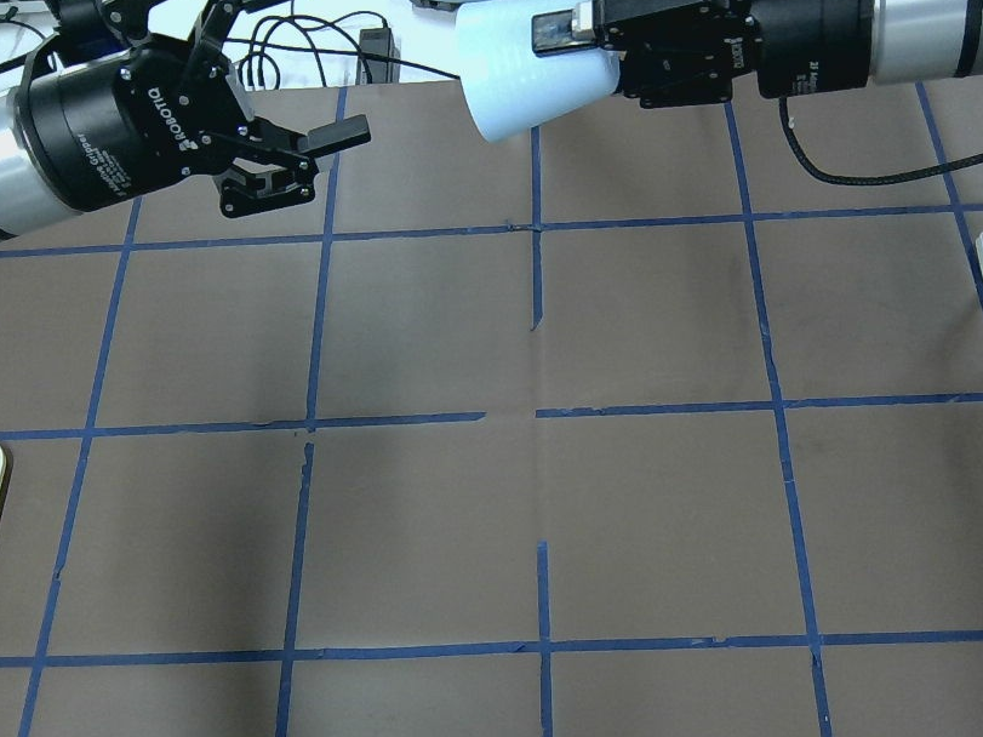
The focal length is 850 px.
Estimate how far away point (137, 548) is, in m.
0.847
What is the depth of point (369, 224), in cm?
99.5
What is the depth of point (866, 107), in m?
1.032
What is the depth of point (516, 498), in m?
0.846
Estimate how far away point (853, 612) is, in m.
0.783
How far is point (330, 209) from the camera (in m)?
1.008
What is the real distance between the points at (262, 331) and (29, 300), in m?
0.288
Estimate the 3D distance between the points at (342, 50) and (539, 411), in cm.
67.7
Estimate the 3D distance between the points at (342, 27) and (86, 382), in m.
0.649
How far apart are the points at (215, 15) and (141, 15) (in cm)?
3.6
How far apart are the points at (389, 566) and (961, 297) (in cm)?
66.6
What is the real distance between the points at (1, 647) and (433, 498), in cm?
43.6
